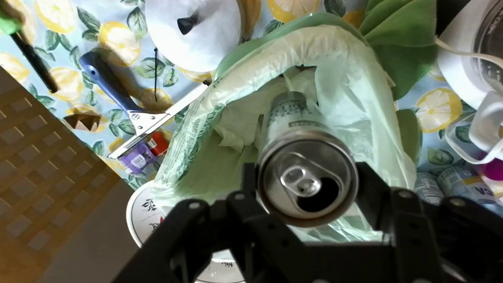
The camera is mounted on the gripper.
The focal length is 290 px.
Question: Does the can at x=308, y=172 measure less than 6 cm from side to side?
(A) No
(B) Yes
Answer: B

